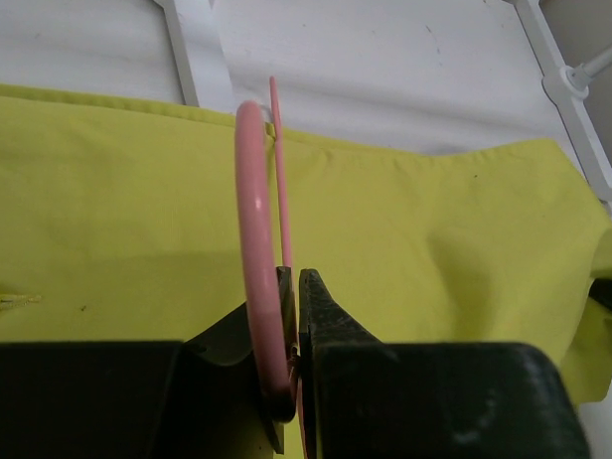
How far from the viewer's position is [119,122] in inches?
8.52

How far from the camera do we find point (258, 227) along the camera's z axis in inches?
2.58

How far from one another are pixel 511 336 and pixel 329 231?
129 millimetres

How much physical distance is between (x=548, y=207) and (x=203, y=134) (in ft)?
0.815

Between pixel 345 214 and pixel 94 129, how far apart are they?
154 mm

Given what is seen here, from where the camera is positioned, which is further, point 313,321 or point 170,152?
point 170,152

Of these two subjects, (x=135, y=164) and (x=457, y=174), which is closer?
(x=135, y=164)

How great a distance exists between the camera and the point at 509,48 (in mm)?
538

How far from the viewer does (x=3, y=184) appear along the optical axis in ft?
0.604

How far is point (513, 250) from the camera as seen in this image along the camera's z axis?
26.0cm

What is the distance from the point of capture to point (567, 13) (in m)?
0.627

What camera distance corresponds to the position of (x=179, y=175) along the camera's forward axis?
0.216 m

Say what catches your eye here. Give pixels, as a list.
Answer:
- pink hanger [253, 218]

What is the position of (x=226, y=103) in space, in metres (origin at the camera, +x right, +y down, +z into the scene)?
(-0.055, -0.086, 0.266)

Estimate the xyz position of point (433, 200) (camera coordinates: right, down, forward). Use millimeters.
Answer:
(96, -22, 292)

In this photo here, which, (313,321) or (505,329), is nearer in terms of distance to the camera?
(313,321)

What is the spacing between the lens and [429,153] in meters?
0.371

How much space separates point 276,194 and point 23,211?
0.131m
